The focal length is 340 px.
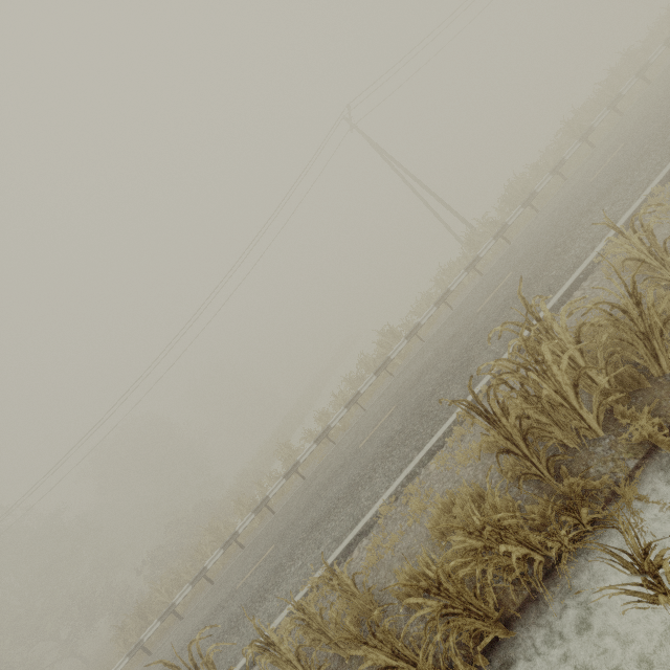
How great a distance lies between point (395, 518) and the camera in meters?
6.50

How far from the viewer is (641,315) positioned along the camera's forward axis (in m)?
3.52

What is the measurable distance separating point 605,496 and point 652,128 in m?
12.0

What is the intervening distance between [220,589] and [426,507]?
10.6 metres

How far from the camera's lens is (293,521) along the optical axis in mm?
10742

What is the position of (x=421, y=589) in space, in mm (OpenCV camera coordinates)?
(770, 2274, 2988)

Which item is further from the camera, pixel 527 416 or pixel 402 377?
pixel 402 377

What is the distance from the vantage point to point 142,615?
16312mm

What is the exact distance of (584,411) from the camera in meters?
3.93

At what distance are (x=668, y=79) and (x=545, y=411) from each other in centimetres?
1683

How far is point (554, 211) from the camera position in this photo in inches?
481

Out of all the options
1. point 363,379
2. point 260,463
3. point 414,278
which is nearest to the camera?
point 363,379

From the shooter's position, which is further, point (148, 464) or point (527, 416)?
point (148, 464)

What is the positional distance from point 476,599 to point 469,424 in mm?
3560

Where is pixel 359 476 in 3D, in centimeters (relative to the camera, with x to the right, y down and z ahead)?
(66, 379, 895)

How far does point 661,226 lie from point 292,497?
1378 centimetres

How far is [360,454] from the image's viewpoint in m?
10.1

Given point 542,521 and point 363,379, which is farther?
point 363,379

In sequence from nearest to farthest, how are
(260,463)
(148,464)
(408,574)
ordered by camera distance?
(408,574), (260,463), (148,464)

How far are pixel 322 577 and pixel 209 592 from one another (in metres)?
12.1
